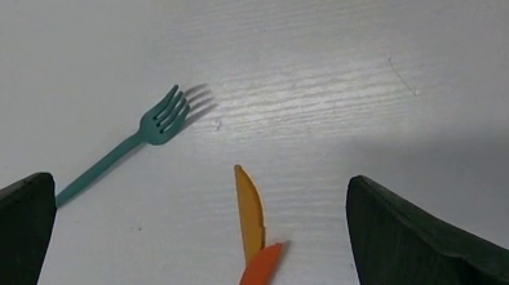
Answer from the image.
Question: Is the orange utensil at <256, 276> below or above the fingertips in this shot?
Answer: below

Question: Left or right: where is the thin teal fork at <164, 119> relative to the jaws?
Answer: left

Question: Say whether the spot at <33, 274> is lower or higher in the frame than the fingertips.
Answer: lower

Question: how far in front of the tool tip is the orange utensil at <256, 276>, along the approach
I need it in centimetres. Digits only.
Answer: 3.6

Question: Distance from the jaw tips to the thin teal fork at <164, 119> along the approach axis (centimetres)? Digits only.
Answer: 12.2

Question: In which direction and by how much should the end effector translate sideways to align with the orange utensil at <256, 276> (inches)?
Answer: right by 1.1

